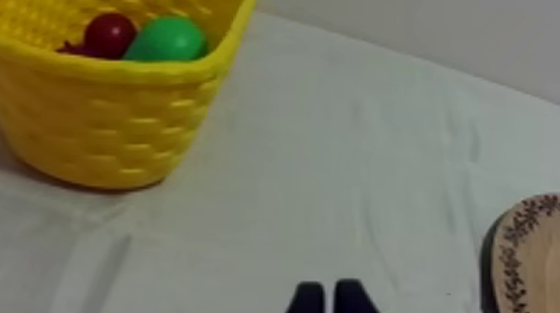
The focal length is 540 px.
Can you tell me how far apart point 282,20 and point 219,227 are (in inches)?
13.67

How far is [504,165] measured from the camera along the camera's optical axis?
49.0cm

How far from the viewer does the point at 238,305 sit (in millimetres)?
305

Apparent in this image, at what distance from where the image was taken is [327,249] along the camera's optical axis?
0.357 m

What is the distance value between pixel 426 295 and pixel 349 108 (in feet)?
0.714

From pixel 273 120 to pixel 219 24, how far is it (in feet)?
0.308

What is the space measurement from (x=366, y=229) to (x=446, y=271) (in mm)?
65

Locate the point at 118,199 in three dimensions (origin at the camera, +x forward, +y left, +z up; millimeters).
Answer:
(347, 107, -28)

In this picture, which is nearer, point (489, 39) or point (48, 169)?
point (48, 169)

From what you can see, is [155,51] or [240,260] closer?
[240,260]

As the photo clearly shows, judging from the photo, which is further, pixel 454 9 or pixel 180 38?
pixel 454 9

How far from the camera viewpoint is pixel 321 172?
422 millimetres

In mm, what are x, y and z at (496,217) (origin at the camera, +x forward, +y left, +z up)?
(422, -179, -51)

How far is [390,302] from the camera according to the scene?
0.331 m

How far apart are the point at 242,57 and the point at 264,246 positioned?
0.809 feet

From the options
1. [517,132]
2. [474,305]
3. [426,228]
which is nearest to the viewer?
[474,305]

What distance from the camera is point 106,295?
0.945ft

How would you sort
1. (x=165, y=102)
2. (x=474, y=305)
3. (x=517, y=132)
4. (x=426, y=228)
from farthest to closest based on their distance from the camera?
(x=517, y=132)
(x=426, y=228)
(x=474, y=305)
(x=165, y=102)

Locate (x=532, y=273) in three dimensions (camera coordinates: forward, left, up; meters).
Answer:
(0.364, -0.187, -0.087)

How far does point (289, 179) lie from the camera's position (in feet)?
1.336

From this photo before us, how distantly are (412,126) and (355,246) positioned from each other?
0.184m

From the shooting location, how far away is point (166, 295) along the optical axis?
0.978ft

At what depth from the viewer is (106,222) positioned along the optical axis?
329 millimetres
